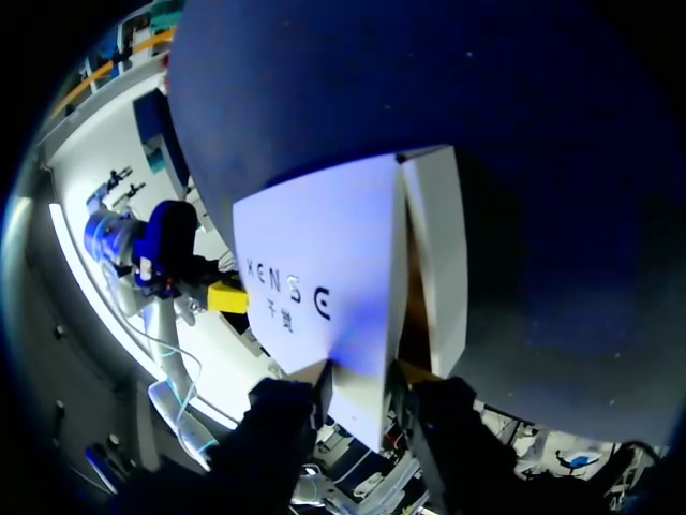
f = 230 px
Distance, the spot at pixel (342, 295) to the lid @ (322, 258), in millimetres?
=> 19 mm
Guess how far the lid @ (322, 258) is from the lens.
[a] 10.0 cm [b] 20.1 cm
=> [a]
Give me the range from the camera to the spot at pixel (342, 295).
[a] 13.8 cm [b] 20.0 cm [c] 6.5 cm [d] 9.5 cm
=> [d]
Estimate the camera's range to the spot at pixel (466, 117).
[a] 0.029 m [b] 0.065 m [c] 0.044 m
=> [b]
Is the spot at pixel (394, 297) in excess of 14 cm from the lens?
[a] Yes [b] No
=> [b]
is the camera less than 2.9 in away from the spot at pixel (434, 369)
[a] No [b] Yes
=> [a]
